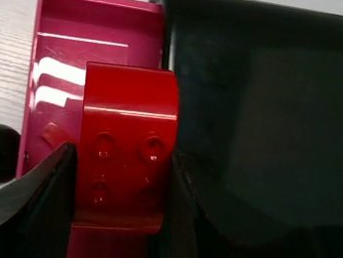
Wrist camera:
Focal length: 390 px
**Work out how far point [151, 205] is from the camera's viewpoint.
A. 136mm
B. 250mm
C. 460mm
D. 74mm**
A

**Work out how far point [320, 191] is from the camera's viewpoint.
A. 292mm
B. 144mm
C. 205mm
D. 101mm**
C

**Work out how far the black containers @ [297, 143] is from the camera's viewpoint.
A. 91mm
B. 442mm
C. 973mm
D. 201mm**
D

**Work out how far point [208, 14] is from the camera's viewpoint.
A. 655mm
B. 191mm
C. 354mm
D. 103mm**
B

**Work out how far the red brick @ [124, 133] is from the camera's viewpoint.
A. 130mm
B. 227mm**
A

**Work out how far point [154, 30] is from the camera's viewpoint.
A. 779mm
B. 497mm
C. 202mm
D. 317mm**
C

